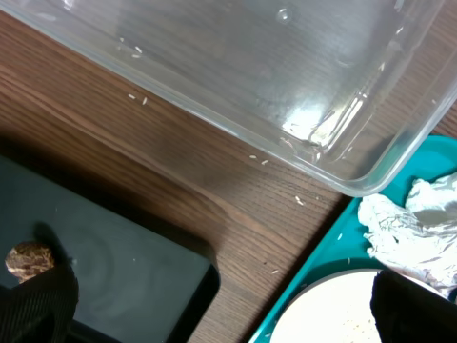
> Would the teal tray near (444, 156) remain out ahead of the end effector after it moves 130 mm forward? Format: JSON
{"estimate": true}
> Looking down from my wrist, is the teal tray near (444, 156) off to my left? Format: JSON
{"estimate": false}
